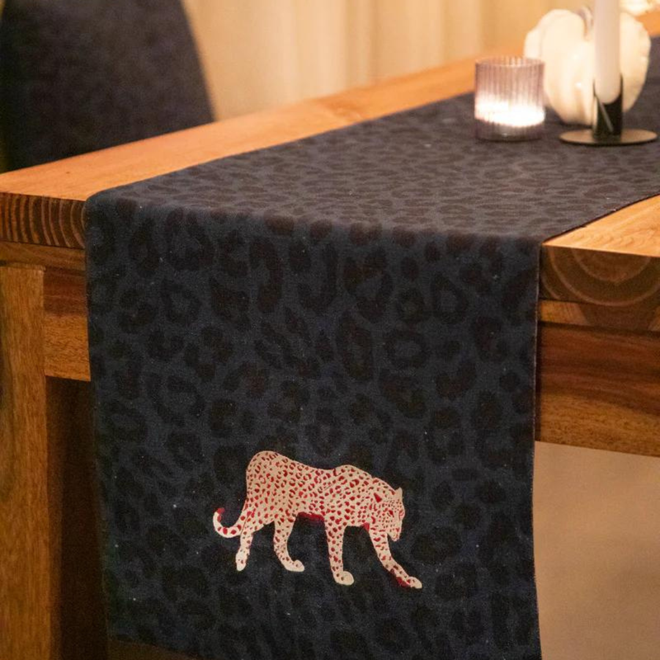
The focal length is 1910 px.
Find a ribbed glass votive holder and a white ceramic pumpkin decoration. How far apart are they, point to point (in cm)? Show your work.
Ribbed glass votive holder: pixel (509, 98), depth ≈ 194.4 cm
White ceramic pumpkin decoration: pixel (579, 61), depth ≈ 199.2 cm
Gap in the image plane ≈ 8.9 cm
Depth gap = 199.2 - 194.4 = 4.8 cm
Straight-line distance = sqrt(gap in the image plane^2 + depth gap^2) = sqrt(8.9^2 + 4.8^2) = 10.1 cm
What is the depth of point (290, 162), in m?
1.850
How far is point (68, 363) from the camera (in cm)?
174.5
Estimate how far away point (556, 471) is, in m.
2.463
